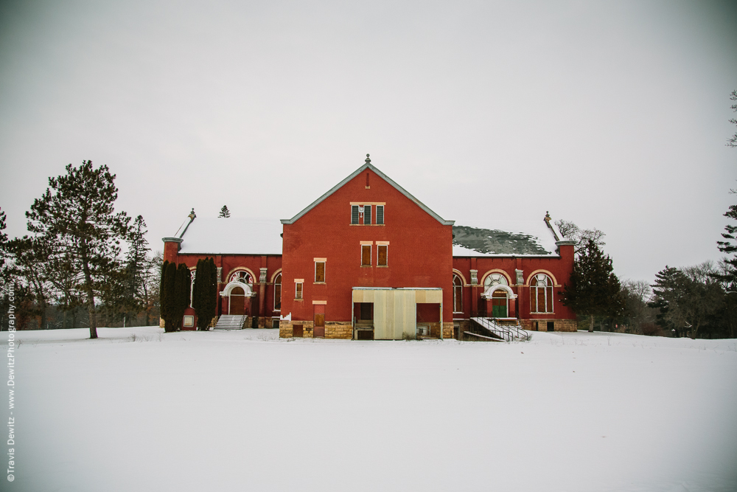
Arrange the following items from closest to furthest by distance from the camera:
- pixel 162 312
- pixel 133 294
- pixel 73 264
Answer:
pixel 73 264
pixel 162 312
pixel 133 294

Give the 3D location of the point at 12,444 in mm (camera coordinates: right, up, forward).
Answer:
(-5524, -3080, 6531)

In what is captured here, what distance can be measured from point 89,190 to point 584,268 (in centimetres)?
3839

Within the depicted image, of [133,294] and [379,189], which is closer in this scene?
[379,189]

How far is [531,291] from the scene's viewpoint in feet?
121

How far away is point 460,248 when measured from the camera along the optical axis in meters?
37.5

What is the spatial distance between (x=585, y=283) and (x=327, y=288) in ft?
73.8

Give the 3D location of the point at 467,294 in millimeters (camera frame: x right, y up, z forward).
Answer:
(8473, -4158, 35938)

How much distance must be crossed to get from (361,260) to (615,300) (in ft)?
75.4

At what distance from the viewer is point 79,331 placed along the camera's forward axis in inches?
1390

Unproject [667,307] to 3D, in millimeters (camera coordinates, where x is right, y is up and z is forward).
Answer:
(37627, -7794, 52938)

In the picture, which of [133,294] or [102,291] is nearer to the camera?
[102,291]

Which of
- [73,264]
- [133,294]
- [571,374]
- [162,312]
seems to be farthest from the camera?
[133,294]

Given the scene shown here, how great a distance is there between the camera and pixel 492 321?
32500 millimetres

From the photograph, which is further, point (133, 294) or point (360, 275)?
point (133, 294)

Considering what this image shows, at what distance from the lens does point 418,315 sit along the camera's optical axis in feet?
93.4

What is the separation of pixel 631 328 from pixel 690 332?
775 cm

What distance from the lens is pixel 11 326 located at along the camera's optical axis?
1270 cm

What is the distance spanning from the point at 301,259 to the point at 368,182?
6.97 m

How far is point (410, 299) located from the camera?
87.7 feet

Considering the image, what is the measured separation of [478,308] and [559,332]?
7275mm

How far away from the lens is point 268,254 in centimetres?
3906

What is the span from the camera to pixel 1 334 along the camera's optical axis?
32344mm
